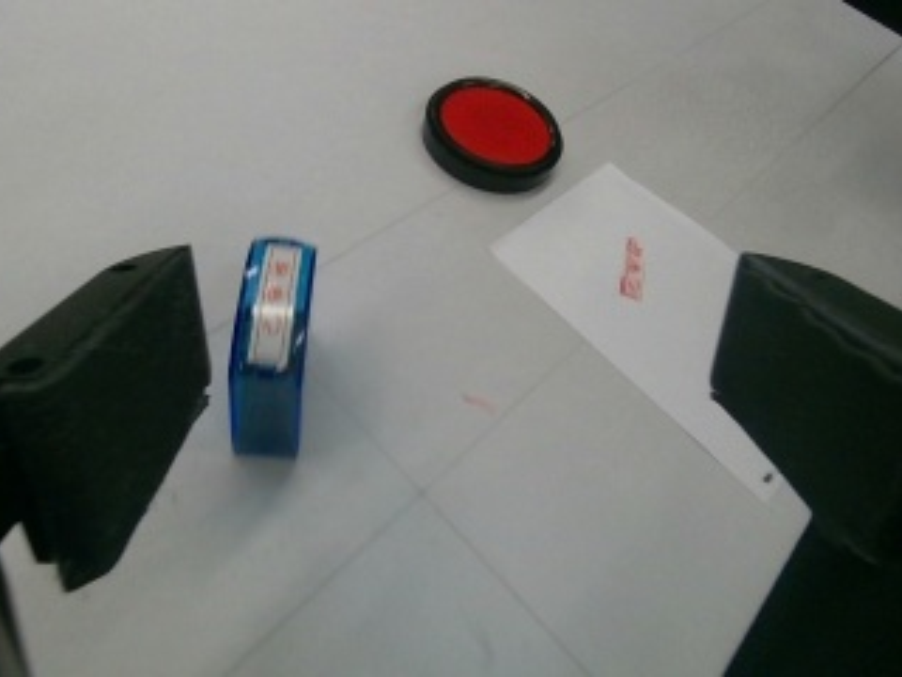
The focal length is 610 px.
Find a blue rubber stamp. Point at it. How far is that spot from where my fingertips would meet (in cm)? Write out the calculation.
Where the fingertips would meet: pixel (446, 312), depth: about 10.8 cm
Blue rubber stamp: pixel (269, 348), depth: about 15.9 cm
Ahead = object depth - fingertip depth = 15.9 - 10.8 = 5.1 cm
Right of the fingertips: about -4.4 cm
Down from the fingertips: about 0.7 cm
Distance = sqrt(ahead^2 + right^2 + down^2) = sqrt(5.1^2 + (-4.4)^2 + 0.7^2) = 6.8 cm
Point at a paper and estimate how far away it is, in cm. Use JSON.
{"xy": [629, 269], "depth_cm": 28.0}
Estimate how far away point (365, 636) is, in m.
0.176
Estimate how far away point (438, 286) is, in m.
0.250
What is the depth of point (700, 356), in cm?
26.1
